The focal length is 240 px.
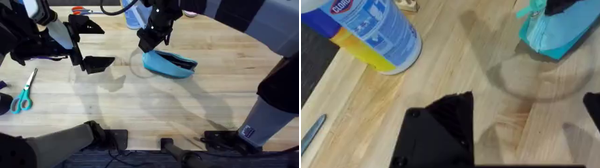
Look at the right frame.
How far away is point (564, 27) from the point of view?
321 mm

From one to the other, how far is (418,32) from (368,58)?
0.349ft

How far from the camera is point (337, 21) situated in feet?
1.033

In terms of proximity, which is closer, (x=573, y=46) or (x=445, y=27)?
(x=573, y=46)

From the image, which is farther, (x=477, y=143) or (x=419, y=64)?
(x=419, y=64)

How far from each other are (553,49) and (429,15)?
250mm

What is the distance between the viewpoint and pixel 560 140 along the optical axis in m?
0.328

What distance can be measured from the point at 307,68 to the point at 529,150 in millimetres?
1850

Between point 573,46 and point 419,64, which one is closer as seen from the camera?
point 573,46

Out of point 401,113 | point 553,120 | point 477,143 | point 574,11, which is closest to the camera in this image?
point 574,11

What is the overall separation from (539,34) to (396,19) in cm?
21.3

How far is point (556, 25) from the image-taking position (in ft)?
1.036

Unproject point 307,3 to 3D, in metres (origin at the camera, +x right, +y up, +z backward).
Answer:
(-0.157, 0.089, -0.284)

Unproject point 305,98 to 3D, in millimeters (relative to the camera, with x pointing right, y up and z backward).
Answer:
(-953, -97, -1717)

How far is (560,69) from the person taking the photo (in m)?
0.362

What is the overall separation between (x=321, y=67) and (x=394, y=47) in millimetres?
1590

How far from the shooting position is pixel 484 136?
1.200 feet

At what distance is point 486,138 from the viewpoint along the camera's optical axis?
363 millimetres

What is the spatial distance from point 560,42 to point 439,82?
0.667 ft

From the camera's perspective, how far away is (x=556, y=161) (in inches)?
12.67

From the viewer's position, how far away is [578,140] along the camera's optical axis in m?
0.320

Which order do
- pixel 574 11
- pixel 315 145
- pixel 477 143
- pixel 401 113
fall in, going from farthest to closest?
pixel 315 145
pixel 401 113
pixel 477 143
pixel 574 11

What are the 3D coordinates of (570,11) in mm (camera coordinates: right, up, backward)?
(158, 95, -307)
